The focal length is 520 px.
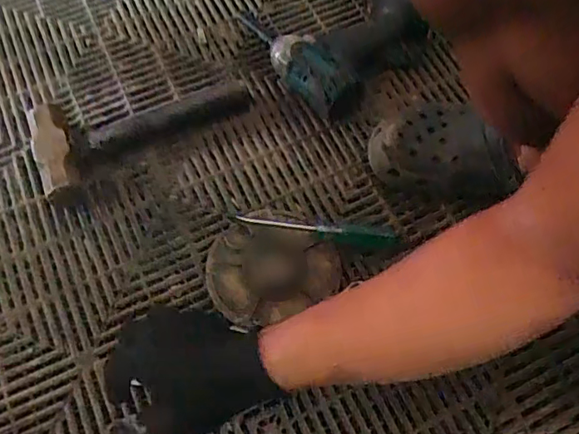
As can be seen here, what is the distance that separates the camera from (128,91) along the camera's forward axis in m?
0.659

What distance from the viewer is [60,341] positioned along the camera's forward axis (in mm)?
541

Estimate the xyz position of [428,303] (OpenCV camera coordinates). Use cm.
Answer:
(9.1, 5.6, 34.3)

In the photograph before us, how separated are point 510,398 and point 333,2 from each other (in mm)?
536

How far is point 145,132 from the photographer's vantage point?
63.6cm

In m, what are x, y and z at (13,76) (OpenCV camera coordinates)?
(-0.359, -0.182, 0.680)

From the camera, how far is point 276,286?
1.818 ft

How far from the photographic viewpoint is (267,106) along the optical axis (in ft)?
2.174

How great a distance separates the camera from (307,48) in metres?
0.626

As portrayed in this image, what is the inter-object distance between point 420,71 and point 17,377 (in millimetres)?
582

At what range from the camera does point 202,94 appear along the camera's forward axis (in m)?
0.658

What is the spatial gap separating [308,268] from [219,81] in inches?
10.86

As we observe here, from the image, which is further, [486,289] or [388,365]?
[388,365]

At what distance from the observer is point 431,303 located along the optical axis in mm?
342

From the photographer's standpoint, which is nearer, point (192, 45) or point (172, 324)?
point (172, 324)

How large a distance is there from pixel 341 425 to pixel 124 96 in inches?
18.14

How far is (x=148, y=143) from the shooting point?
628mm

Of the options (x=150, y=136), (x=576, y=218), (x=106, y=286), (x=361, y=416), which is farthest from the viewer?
(x=150, y=136)

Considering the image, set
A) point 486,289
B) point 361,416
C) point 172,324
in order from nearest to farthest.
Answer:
point 486,289 → point 172,324 → point 361,416

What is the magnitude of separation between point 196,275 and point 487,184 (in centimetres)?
33.5

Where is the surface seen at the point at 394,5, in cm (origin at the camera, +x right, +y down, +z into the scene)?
(13.0, -26.1, 64.4)

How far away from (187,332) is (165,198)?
8.71 inches
